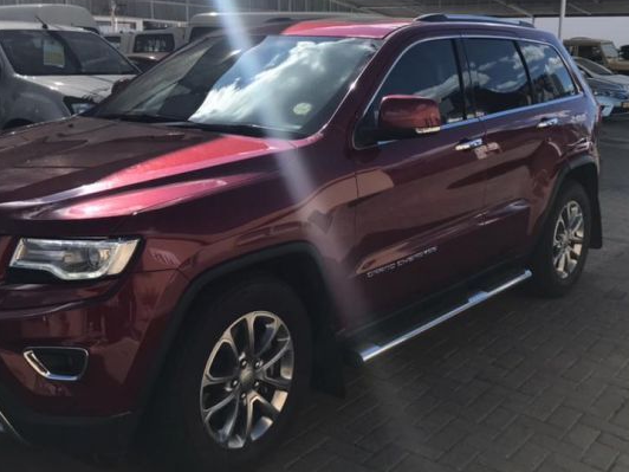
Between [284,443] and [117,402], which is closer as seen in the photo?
[117,402]

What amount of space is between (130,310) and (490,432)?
183cm

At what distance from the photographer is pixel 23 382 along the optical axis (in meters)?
2.42

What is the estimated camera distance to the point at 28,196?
253 centimetres

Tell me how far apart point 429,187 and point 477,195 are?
0.51 meters

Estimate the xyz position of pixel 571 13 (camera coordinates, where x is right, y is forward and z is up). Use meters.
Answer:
(8.65, 25.94, 7.50)

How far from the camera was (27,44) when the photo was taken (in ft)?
25.0

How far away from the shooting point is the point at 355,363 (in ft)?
10.7

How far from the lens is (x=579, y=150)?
5138 millimetres

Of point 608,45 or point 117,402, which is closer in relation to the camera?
point 117,402

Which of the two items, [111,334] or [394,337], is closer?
[111,334]

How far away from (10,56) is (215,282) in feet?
18.9

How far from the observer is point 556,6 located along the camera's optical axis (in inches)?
929

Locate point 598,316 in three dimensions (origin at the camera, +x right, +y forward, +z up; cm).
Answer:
(179, 500, -50)

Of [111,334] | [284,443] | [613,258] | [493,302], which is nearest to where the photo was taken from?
[111,334]

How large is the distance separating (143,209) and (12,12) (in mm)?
9981

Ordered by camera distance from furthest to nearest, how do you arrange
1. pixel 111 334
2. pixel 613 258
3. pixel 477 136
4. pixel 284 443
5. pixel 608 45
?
pixel 608 45 > pixel 613 258 > pixel 477 136 > pixel 284 443 > pixel 111 334

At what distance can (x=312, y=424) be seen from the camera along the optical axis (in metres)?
3.46

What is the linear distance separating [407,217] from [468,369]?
1.04 metres

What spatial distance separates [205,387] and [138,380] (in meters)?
0.33

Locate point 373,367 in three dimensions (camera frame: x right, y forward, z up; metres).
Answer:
(0.30, 4.07, -0.69)

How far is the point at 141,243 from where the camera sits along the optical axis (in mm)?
2452

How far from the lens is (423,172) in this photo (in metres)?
3.62
